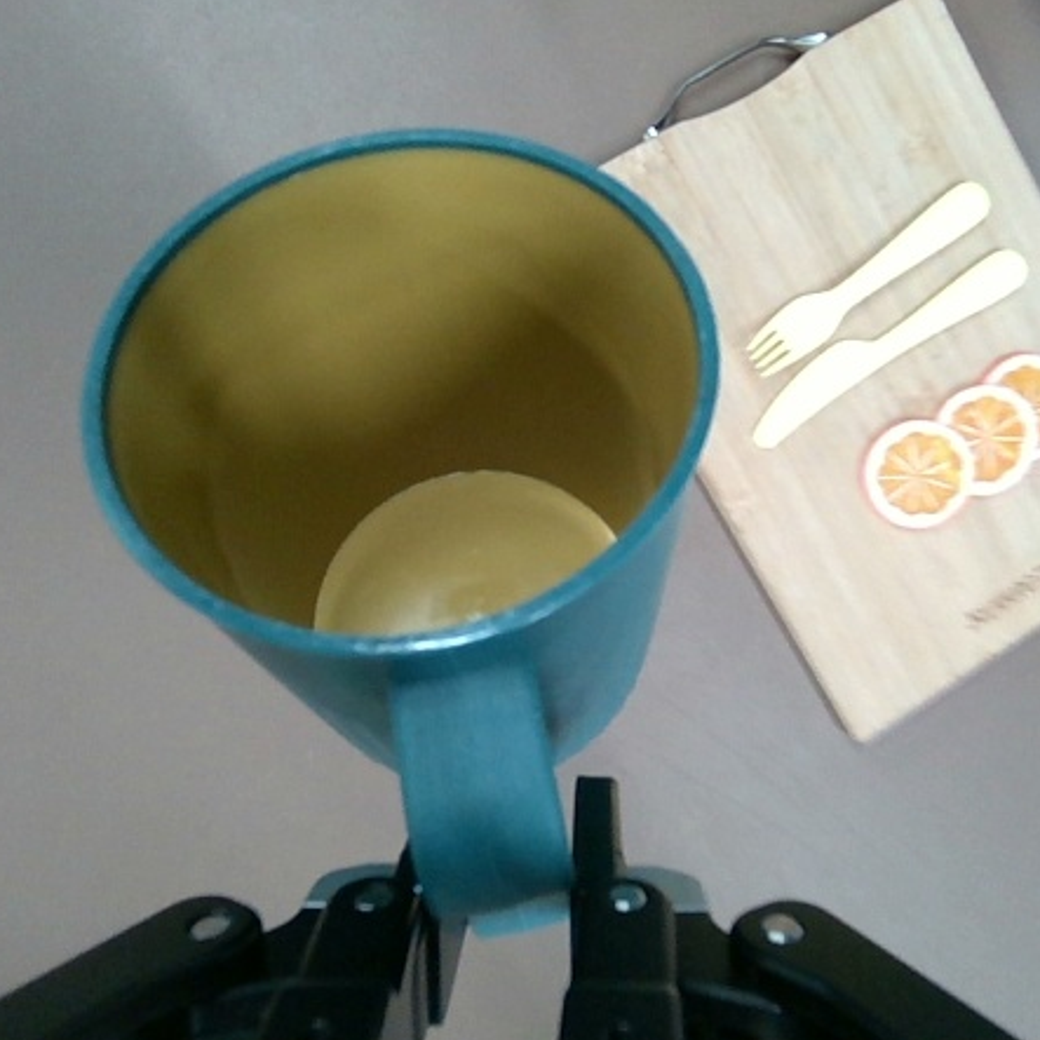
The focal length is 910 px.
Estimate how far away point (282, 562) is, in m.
0.175
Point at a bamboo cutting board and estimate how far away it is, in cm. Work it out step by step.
Location: (787, 184)
Edges: (747, 97), (1026, 635)
Apparent size = √((1026 − 747)² + (635 − 97)²) = 606 px
Real size ≈ 32.6 cm
Distance from the camera = focal length × real size ÷ apparent size = 910 × 32.6 ÷ 606 = 49.0 cm
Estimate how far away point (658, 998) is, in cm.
9.2
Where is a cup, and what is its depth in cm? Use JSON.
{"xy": [400, 311], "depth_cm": 16.0}
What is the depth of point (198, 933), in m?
0.108
